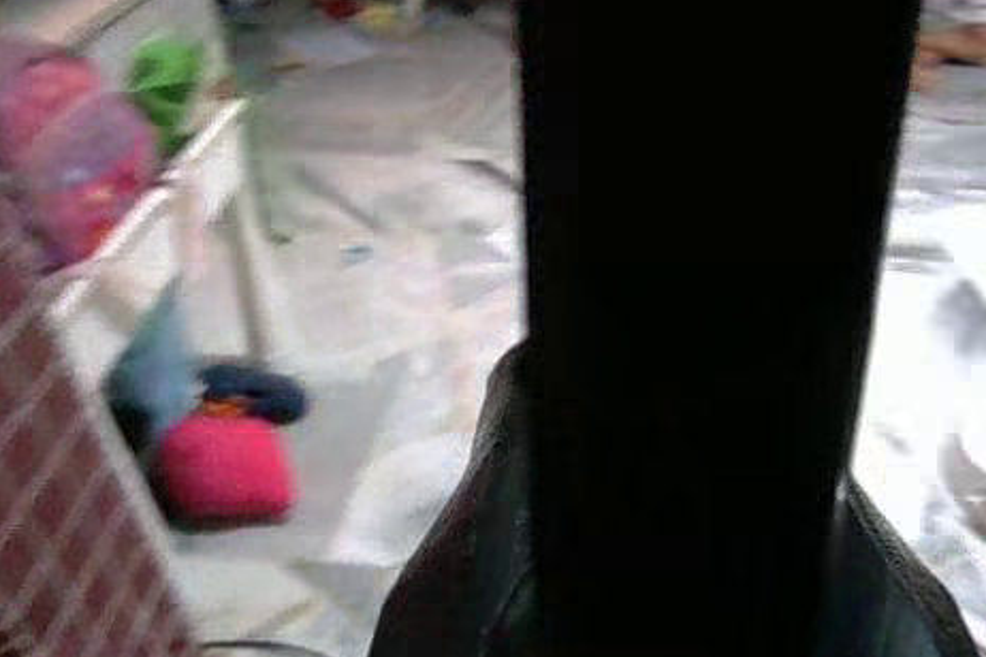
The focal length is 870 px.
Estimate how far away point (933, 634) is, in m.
0.065
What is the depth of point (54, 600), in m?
0.616
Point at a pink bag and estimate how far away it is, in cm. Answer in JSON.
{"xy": [77, 150], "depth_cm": 75.2}
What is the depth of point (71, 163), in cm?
74.4
